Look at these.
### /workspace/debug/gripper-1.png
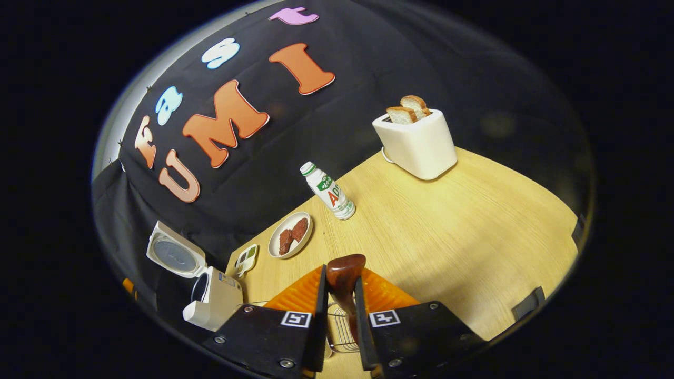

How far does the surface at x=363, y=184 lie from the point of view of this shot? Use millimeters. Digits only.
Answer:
548
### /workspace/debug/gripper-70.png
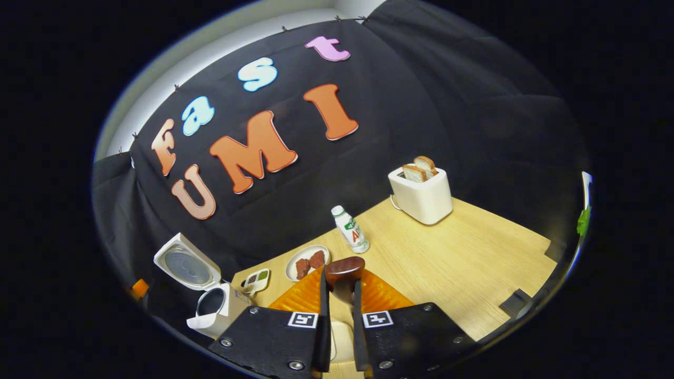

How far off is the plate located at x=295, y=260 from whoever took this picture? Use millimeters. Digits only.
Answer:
641
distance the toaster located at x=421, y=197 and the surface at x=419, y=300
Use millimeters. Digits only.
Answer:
303
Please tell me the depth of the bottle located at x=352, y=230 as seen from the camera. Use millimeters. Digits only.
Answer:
496
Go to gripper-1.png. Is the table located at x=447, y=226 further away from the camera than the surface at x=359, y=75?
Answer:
no
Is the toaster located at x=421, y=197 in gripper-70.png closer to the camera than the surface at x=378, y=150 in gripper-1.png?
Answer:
yes
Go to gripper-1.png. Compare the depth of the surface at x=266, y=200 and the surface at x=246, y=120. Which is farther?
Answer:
surface at x=266, y=200
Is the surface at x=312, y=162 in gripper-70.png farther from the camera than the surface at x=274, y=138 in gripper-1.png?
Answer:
yes
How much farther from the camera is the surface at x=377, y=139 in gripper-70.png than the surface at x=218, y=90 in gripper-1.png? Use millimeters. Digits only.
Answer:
345
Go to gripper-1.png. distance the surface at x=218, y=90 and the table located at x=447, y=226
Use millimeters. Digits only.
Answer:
927
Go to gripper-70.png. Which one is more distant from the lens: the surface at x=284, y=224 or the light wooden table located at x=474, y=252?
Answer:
surface at x=284, y=224
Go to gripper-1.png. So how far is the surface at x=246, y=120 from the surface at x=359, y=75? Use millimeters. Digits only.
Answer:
518
